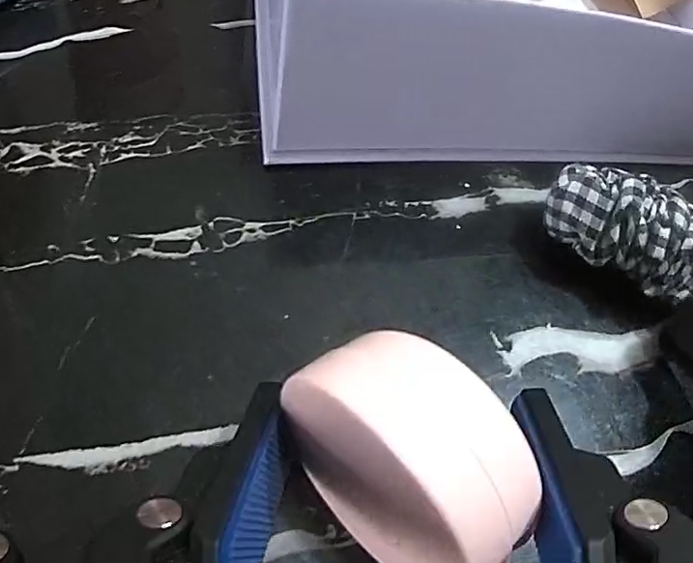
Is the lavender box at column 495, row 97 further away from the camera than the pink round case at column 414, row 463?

yes

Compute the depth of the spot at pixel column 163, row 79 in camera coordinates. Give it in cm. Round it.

I'd estimate 19 cm.

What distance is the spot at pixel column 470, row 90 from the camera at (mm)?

159 mm, roughly.

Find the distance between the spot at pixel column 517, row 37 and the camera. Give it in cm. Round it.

That's 14 cm.

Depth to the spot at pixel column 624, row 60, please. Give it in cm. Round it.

Roughly 15 cm.

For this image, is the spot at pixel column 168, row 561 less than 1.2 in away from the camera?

no

